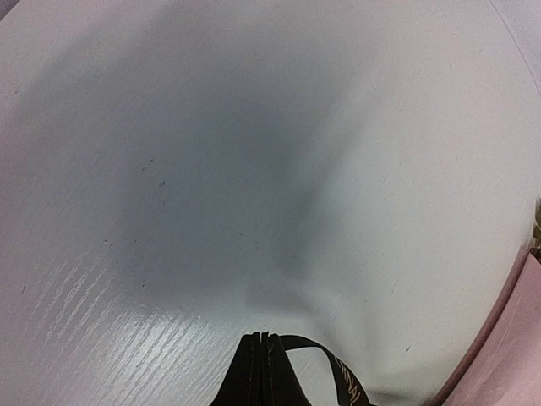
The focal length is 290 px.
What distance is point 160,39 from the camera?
120 mm

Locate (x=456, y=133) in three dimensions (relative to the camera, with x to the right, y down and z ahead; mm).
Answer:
(145, -49, 180)

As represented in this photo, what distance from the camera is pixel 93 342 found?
0.115 m

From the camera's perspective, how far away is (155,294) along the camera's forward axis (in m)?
0.124

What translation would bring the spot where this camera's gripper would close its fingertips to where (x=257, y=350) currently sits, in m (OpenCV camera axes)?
(-0.002, -0.005, -0.013)

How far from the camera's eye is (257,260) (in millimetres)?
138

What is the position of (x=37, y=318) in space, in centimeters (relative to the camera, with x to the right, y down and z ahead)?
(-11.5, 6.1, 10.6)

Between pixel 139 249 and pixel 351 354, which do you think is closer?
pixel 139 249

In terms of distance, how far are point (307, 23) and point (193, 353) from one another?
18.9cm

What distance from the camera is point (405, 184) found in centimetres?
16.4

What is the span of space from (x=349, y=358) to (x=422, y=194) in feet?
0.381

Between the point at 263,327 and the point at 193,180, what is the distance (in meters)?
0.083

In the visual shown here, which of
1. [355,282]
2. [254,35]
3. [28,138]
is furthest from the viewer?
[355,282]

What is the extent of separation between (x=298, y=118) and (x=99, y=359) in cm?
16.3

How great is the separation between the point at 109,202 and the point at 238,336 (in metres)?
0.092

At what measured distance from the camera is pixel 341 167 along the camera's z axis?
15.0 cm

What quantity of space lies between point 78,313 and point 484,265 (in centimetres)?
30.2

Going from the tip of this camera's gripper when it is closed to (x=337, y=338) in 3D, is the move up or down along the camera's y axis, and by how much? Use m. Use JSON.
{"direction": "down", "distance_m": 0.033}

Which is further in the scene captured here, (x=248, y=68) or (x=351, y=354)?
(x=351, y=354)

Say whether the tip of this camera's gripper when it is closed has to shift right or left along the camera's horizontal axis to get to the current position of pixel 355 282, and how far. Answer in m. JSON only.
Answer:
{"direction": "right", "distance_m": 0.053}

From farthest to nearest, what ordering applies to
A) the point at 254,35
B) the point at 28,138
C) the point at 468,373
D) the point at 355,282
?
the point at 468,373 → the point at 355,282 → the point at 254,35 → the point at 28,138

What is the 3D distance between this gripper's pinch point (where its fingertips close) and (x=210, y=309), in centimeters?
4.7

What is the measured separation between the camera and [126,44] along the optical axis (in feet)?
0.377

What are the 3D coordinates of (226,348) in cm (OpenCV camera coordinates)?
(-1.9, 7.8, 13.5)

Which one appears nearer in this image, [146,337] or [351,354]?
[146,337]

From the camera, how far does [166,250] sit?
0.126m

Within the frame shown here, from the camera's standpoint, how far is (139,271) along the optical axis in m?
0.122
